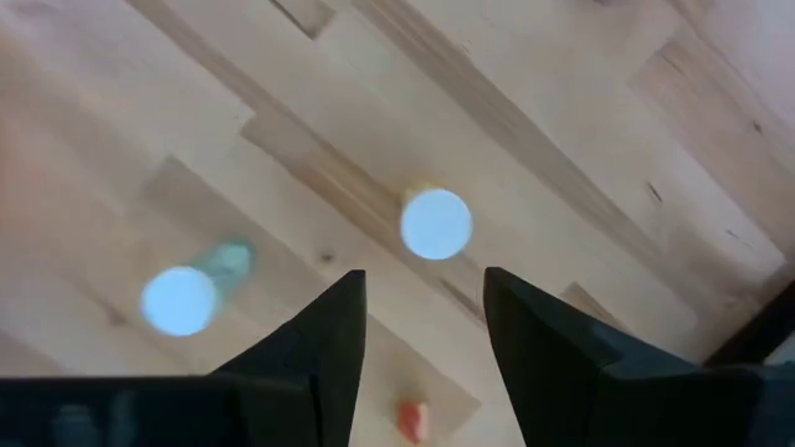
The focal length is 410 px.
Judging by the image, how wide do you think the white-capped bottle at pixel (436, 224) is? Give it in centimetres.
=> 2.7cm
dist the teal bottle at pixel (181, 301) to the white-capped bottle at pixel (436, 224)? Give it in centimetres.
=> 10.2cm
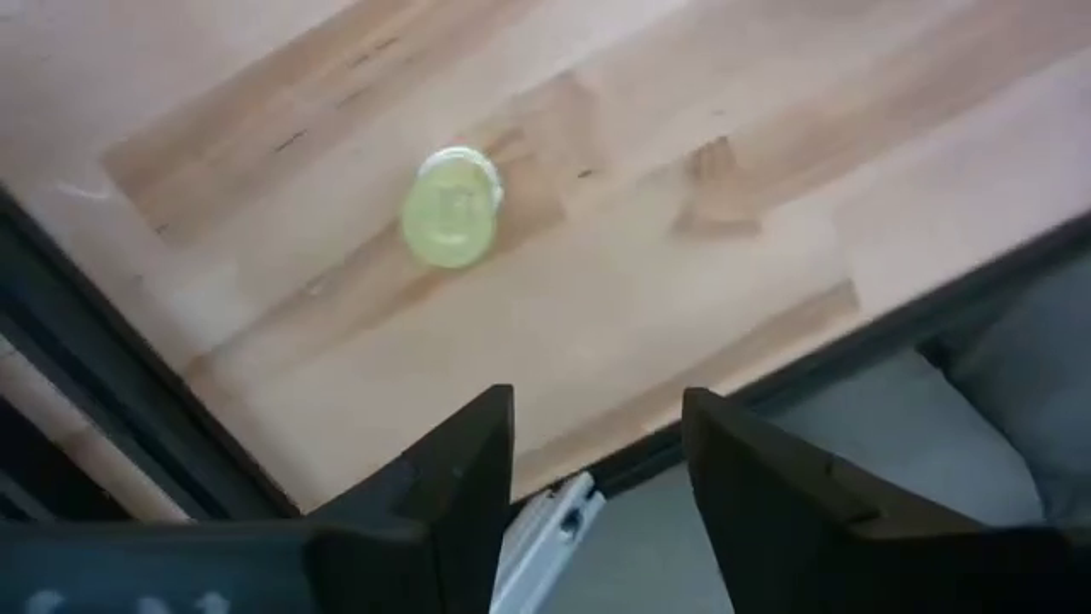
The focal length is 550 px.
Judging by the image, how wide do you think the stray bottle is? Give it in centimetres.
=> 3.0cm
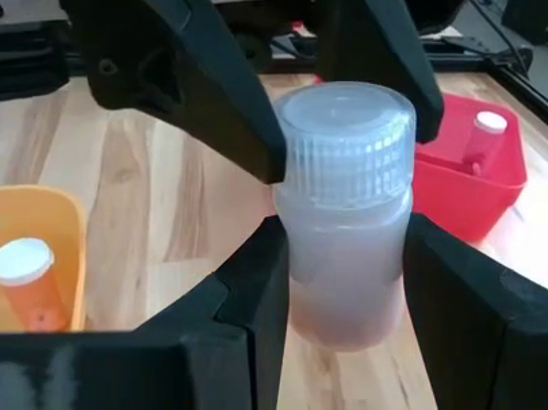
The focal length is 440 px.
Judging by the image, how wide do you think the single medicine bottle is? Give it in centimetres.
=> 2.8cm
